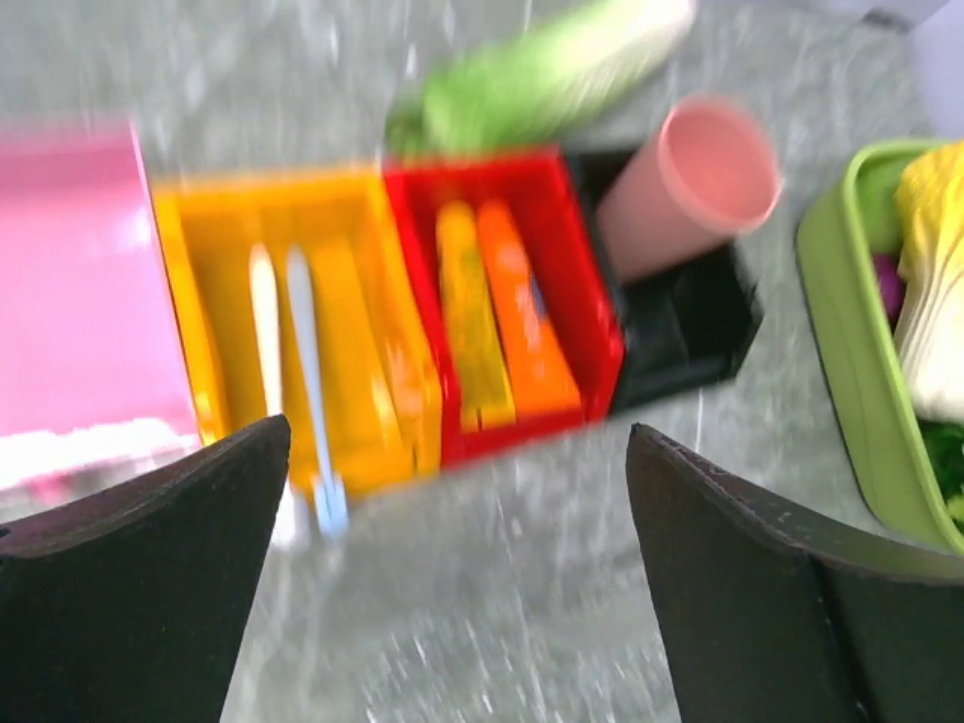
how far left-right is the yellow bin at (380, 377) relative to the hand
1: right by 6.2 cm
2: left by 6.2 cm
2
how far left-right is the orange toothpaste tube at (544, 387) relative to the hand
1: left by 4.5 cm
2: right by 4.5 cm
2
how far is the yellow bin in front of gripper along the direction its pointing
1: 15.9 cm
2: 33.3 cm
1
